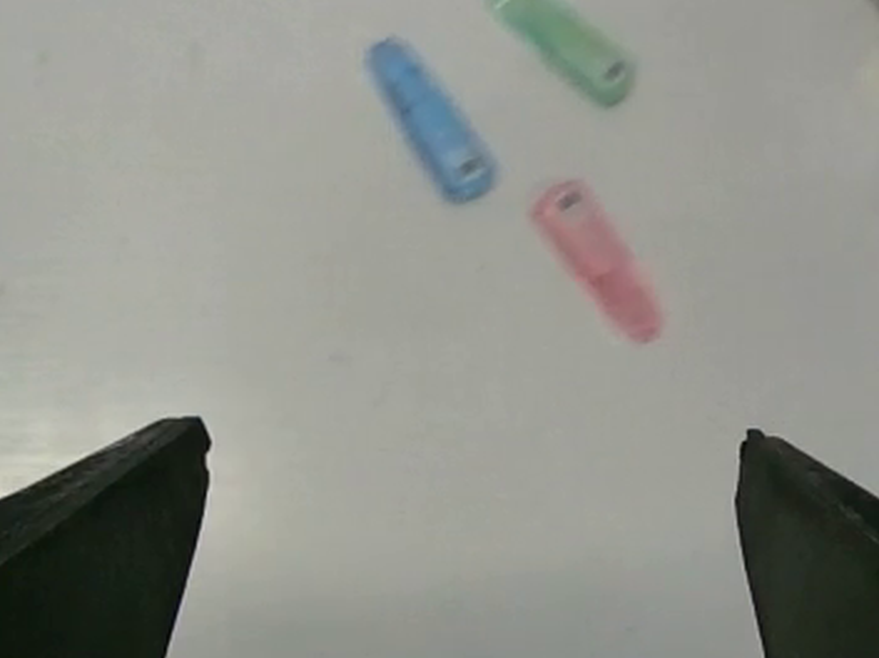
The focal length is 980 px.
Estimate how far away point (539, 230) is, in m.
0.469
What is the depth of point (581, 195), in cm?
46.7
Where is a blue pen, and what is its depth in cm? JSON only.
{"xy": [446, 145], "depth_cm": 45.1}
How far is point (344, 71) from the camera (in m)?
0.459
